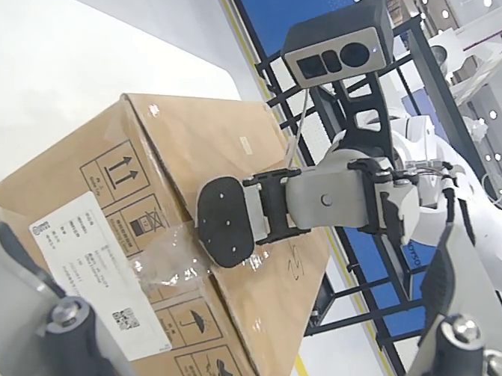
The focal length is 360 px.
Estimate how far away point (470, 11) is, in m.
5.69
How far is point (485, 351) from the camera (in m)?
0.08
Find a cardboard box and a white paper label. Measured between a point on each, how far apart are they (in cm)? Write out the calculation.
Cardboard box: pixel (109, 193), depth ≈ 24.4 cm
White paper label: pixel (83, 253), depth ≈ 26.4 cm
Offset in the image plane ≈ 5.3 cm
Depth offset = 26.4 - 24.4 = 2.0 cm
Distance = sqrt(offset in the image plane^2 + depth offset^2) = sqrt(5.3^2 + 2.0^2) = 5.7 cm
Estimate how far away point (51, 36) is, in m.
0.41
